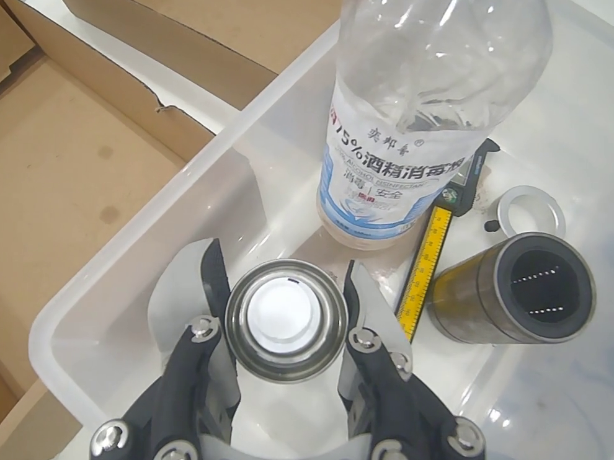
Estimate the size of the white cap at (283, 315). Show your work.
Real size: about 2.5 cm
Opposite edges: (283, 278), (283, 353)
Size in pixels = 353 - 278 = 75 px
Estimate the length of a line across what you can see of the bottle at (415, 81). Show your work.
Real size: about 5.9 cm
Opposite edges: (336, 71), (525, 95)
Size in pixels = sqrt((525 - 336)^2 + (95 - 71)^2) = 191 px
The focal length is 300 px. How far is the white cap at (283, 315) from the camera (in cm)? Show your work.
Distance from the camera = focal length * real size / size in pixels = 300 * 2.5 / 75 = 10.0 cm
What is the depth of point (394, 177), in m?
0.12
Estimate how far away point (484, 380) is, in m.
0.18
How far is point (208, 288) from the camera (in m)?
0.11
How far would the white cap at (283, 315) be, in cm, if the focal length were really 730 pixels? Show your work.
Distance from the camera = focal length * real size / size in pixels = 730 * 2.5 / 75 = 24.3 cm
